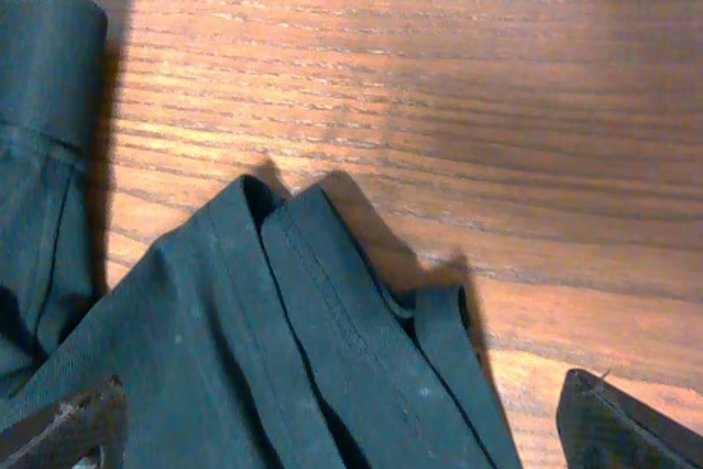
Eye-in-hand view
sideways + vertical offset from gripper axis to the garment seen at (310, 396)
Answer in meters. 0.011 m to the left, 0.064 m down.
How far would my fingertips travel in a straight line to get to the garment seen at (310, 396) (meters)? Roughly 0.099 m.
